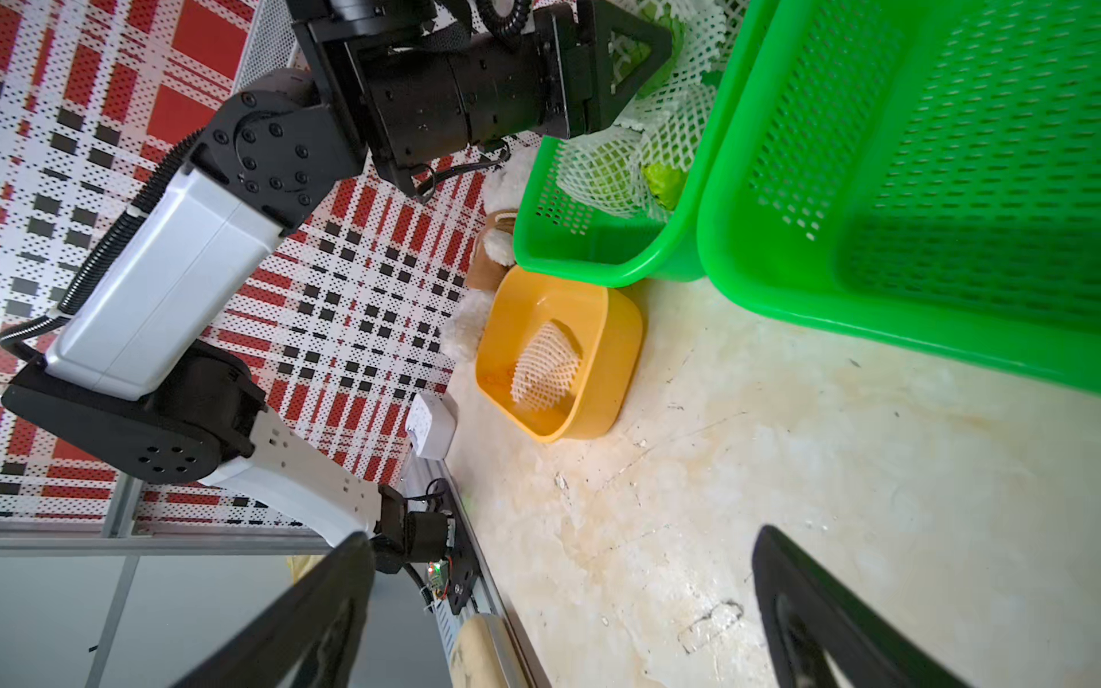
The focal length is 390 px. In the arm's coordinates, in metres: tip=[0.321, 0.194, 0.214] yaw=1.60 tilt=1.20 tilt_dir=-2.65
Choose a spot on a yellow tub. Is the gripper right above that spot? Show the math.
Yellow tub: pixel (623, 357)
Going straight down, the gripper lands at: (847, 570)
Offset right in the image ≈ -0.120 m
Offset up in the image ≈ 0.162 m
Image right, in the arm's axes = (cos(yaw), sin(yaw)) = (cos(1.60), sin(1.60)) = (-0.029, 1.000)
Image up, in the arm's axes = (-sin(yaw), cos(yaw)) = (-1.000, -0.029)
Move = offset right × image right + offset up × image up = -0.120 × (-0.029, 1.000) + 0.162 × (-1.000, -0.029) = (-0.159, -0.125) m
New position = tip + move = (0.321, 0.194) + (-0.159, -0.125) = (0.162, 0.069) m
Length of the move = √((-0.159)² + (-0.125)²) = 0.202 m
Lined up (within 0.02 m)? 0.202 ≥ 0.02, so no
